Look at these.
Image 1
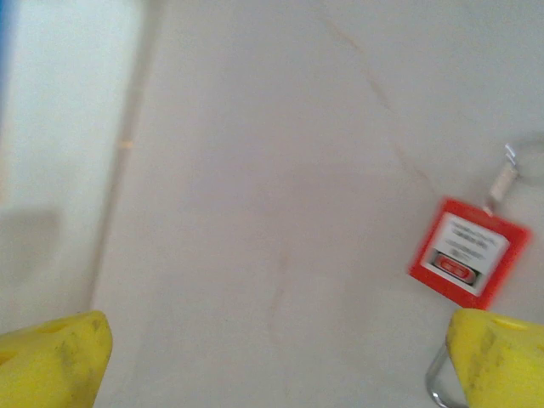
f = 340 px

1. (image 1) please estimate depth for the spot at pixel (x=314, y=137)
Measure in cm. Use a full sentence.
The spot at pixel (x=314, y=137) has a depth from the camera of 24.0 cm.
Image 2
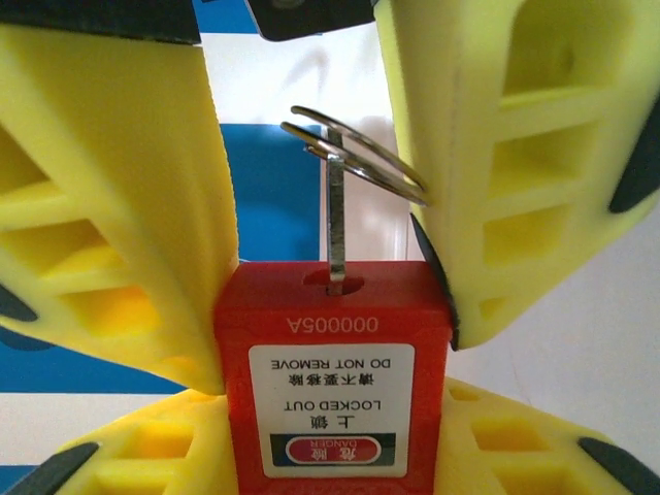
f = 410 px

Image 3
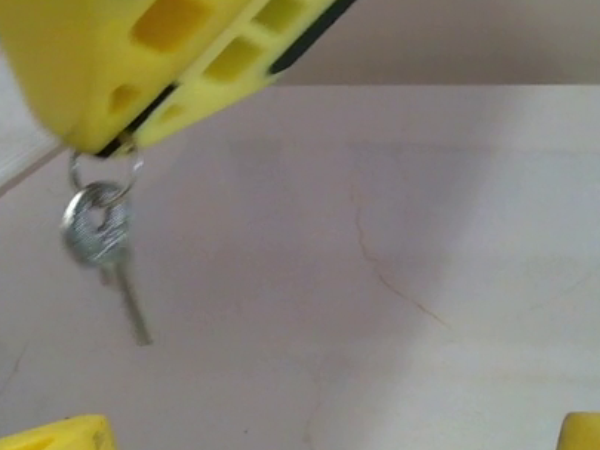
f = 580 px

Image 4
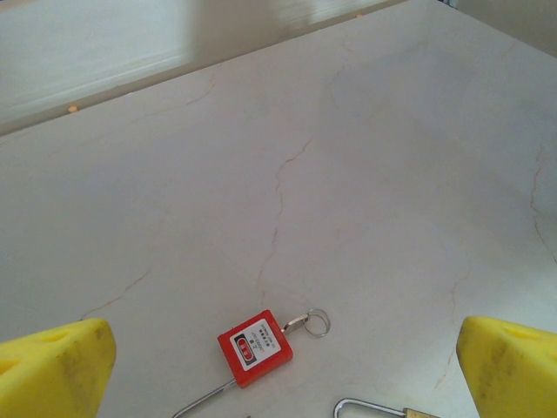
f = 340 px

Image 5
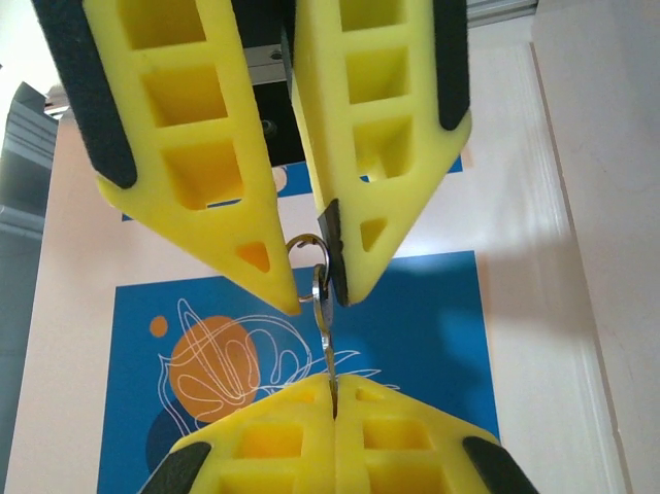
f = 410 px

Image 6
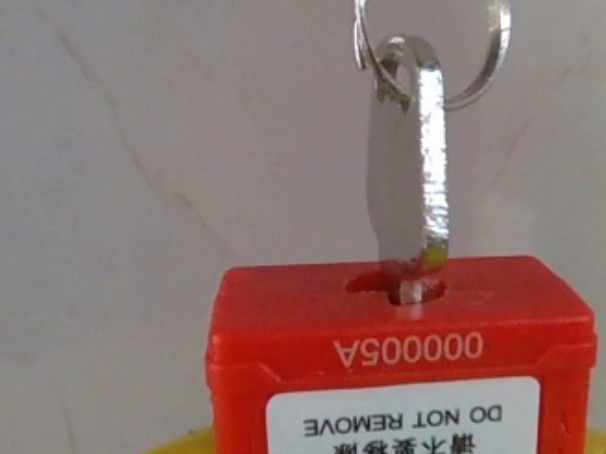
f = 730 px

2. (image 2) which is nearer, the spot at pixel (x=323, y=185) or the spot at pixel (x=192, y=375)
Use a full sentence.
Between the spot at pixel (x=192, y=375) and the spot at pixel (x=323, y=185), the nearer to the camera turns out to be the spot at pixel (x=192, y=375).
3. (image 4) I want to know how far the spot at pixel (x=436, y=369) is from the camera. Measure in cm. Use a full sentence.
The estimated depth of the spot at pixel (x=436, y=369) from the camera is 25.8 cm.
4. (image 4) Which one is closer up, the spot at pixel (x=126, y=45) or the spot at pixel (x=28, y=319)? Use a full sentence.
Comparing how far the spot at pixel (x=126, y=45) and the spot at pixel (x=28, y=319) are from the camera, the nearer is the spot at pixel (x=28, y=319).
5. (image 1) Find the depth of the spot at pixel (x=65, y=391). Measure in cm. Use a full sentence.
The estimated depth of the spot at pixel (x=65, y=391) from the camera is 7.6 cm.
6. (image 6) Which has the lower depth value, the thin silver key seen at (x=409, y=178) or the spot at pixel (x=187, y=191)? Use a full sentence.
In the depth comparison of the thin silver key seen at (x=409, y=178) and the spot at pixel (x=187, y=191), the closer one is the thin silver key seen at (x=409, y=178).
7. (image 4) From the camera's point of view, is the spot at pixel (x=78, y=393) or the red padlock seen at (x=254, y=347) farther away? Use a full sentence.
Of the red padlock seen at (x=254, y=347) and the spot at pixel (x=78, y=393), the more remote from the camera is the red padlock seen at (x=254, y=347).
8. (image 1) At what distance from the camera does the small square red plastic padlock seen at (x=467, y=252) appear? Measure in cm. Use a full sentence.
The small square red plastic padlock seen at (x=467, y=252) appears at a camera distance of 15.7 cm.
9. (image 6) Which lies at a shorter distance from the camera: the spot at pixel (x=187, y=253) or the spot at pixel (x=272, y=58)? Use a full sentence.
From the camera's viewpoint, the closer of the spot at pixel (x=187, y=253) and the spot at pixel (x=272, y=58) is the spot at pixel (x=272, y=58).
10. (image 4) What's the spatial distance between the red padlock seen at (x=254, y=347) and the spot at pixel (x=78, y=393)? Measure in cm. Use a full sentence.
The actual distance between the red padlock seen at (x=254, y=347) and the spot at pixel (x=78, y=393) is close to 18.3 cm.
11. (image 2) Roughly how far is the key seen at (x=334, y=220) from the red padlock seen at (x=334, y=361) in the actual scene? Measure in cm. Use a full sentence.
In the real scene, the key seen at (x=334, y=220) and the red padlock seen at (x=334, y=361) are separated by 2.4 cm, point to point.
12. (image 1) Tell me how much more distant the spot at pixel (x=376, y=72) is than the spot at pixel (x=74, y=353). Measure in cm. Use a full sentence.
Subtracting the depth of the spot at pixel (x=74, y=353) from that of the spot at pixel (x=376, y=72) gives 13.2 cm.
